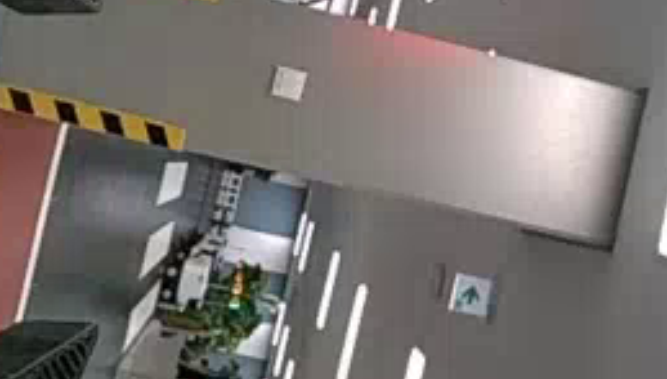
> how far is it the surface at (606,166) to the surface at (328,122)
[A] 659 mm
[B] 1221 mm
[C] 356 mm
B
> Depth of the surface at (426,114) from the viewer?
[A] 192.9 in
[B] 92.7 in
B
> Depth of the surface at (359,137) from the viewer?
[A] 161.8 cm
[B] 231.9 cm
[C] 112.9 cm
B
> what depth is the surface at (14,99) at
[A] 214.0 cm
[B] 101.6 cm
A
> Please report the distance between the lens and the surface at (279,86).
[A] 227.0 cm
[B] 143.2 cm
A
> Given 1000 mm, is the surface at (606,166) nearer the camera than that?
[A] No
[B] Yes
A
